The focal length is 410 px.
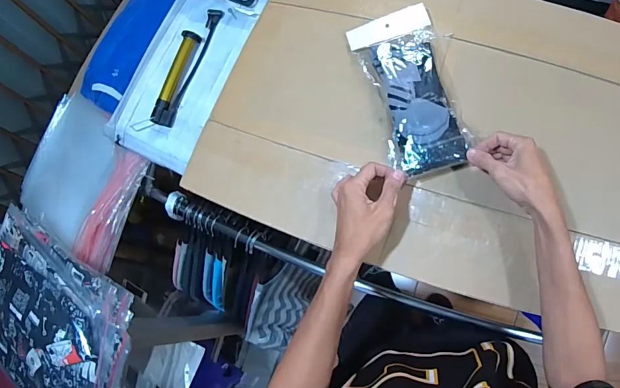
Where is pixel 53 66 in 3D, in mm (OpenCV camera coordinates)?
(-1200, -508, 1524)

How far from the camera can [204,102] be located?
2.352ft

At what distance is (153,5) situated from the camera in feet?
3.097

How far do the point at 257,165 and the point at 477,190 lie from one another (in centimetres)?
34.1

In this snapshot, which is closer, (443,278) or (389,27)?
(443,278)

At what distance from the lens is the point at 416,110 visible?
542 millimetres

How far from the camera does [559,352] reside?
387mm

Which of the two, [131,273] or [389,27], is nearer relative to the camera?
[389,27]

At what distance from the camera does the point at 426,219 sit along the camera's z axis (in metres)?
0.557

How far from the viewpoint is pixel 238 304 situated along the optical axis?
918 mm

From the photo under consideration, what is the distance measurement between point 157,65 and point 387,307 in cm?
65.4

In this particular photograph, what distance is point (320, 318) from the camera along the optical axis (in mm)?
483

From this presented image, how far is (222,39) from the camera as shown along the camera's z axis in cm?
73.6

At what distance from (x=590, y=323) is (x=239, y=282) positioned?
713 mm

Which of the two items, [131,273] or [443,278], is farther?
[131,273]

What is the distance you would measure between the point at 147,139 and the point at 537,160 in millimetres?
659

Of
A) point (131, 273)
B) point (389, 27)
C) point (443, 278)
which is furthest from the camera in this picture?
point (131, 273)

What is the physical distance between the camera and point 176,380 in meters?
0.778

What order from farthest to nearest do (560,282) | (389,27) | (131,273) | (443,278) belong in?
1. (131,273)
2. (389,27)
3. (443,278)
4. (560,282)

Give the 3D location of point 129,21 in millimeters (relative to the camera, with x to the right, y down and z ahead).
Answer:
(-515, -440, 964)

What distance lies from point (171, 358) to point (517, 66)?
860 mm

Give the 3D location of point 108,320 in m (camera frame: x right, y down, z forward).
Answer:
(-0.315, 0.201, 0.552)

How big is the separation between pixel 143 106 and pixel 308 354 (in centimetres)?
54.9
